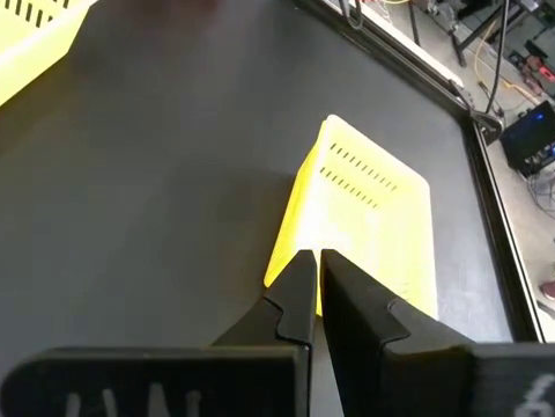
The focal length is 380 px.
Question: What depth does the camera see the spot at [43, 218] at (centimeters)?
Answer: Approximately 21.8 cm

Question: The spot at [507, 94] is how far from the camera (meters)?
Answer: Approximately 3.927 m

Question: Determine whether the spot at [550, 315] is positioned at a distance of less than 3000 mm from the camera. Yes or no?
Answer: Yes

